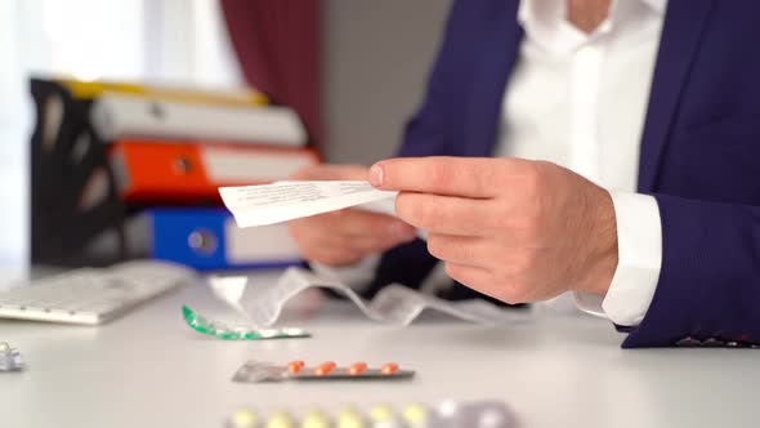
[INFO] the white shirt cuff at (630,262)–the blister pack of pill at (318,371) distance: 18.9 cm.
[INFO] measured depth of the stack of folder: 123.8 cm.
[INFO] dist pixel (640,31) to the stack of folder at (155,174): 53.1 cm.
